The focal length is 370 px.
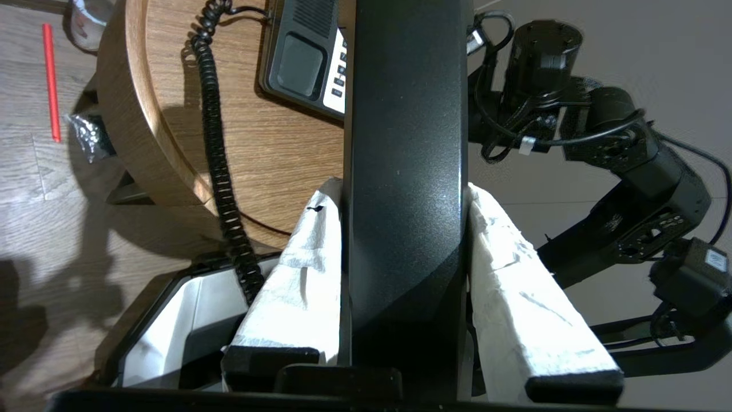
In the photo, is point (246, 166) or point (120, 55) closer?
point (120, 55)

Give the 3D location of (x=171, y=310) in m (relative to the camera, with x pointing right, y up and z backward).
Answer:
(-0.339, -0.174, -0.635)

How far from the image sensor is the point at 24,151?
71.4cm

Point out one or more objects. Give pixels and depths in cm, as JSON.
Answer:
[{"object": "red stick", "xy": [51, 79], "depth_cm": 74.6}, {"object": "phone handset", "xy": [406, 171], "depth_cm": 11.9}]

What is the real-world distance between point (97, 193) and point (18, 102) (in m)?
0.214

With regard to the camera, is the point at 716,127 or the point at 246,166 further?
the point at 716,127

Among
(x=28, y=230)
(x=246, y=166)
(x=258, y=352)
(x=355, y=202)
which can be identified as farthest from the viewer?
(x=28, y=230)

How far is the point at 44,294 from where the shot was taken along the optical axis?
0.731 metres

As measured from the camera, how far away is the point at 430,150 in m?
0.119

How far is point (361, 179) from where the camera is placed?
11.9 cm

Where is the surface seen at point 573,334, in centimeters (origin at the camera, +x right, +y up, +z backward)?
(4.3, -2.6, -7.6)

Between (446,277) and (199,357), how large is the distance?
0.676 meters

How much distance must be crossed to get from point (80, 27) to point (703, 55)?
1294 millimetres

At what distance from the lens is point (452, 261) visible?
0.115 m

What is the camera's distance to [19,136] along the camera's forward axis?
2.334ft

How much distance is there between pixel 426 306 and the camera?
0.379 ft

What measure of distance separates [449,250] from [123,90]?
13.32 inches

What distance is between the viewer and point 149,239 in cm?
86.8
